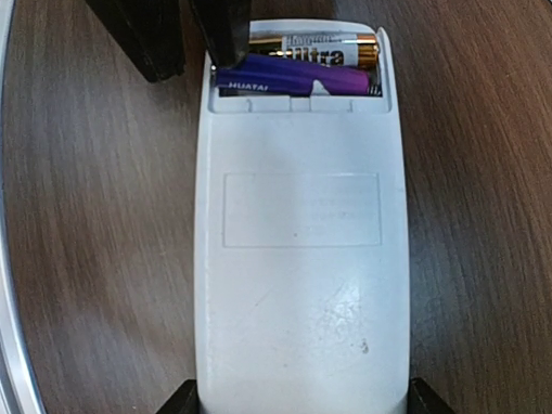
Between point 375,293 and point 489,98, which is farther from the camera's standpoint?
point 489,98

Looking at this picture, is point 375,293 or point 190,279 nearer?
point 375,293

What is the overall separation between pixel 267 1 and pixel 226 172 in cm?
7.0

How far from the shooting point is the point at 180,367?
101 mm

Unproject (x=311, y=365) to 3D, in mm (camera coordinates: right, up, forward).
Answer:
(8, -37, 81)

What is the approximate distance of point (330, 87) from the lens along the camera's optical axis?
94 millimetres

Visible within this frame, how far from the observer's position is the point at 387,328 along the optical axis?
0.082 metres

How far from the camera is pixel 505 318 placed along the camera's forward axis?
0.096 metres

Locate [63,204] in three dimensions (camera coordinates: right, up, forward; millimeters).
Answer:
(-72, 1, 110)

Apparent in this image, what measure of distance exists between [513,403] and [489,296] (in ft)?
0.132

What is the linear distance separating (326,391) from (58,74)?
0.140m

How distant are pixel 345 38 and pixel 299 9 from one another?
31 millimetres

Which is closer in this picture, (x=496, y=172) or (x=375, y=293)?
(x=375, y=293)

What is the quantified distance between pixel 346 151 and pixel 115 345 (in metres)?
0.090

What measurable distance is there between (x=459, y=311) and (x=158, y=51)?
109mm

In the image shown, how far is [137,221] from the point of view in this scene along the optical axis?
0.108m

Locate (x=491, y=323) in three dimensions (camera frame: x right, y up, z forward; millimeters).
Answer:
(66, -37, 97)

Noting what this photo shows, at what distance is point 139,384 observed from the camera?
10.0 cm

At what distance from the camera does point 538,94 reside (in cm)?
10.6

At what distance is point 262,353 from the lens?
82 millimetres

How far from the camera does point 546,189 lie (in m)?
0.101
